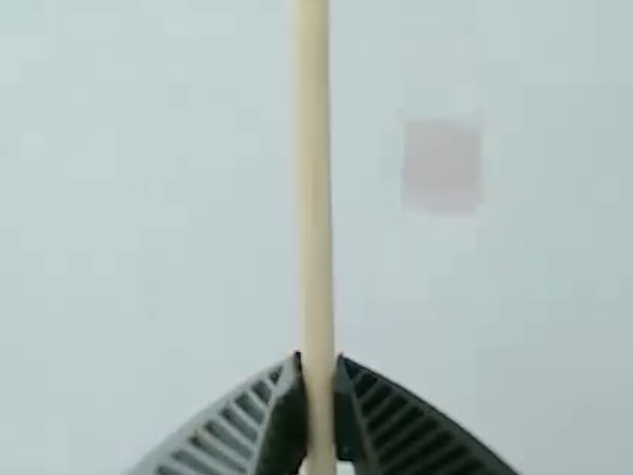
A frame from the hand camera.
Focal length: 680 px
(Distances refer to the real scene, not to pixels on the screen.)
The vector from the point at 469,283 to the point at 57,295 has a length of 10.0in.
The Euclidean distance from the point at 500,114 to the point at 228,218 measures 7.5in.
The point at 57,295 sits 15.7in from the camera.
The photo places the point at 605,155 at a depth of 18.0in.
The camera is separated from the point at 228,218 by 16.1in.
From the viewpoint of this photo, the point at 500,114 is 17.5in away.
